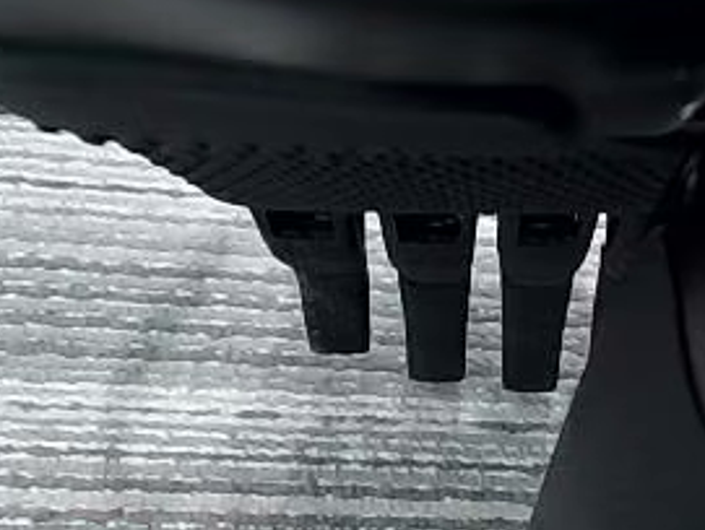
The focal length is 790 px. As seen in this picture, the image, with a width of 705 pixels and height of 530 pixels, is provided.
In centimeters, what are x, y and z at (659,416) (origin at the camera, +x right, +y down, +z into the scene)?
(2.4, 1.2, 5.8)

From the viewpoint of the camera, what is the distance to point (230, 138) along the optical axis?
0.067m

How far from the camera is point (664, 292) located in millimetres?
59

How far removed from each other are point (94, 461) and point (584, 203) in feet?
0.568

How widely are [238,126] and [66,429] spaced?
0.175 m

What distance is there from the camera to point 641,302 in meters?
0.062

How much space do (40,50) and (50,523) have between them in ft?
0.594

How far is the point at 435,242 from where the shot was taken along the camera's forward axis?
0.131m

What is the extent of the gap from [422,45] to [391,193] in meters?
0.031

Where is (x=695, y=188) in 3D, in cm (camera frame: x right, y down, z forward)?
(2.7, -0.6, 6.0)

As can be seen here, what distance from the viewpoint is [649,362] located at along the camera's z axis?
0.060 meters

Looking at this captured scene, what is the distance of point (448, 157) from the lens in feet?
0.235

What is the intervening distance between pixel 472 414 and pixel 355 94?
162 mm

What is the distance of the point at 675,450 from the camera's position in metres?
0.057

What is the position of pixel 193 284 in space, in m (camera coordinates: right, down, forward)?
(-0.042, 0.006, 0.227)

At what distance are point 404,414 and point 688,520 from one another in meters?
0.155

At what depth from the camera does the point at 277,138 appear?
2.60 inches

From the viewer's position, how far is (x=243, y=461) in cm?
21.0
